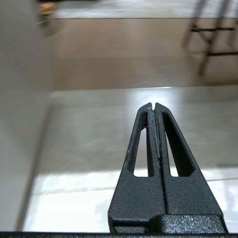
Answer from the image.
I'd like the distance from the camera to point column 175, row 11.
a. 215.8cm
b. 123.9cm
a.
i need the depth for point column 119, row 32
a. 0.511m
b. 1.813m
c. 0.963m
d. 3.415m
b.
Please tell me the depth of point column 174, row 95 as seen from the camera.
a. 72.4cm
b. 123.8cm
b.
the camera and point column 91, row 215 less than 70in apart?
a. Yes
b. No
a.
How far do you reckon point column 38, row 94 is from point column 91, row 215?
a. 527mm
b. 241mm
a.
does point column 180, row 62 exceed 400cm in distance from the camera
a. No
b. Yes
a.
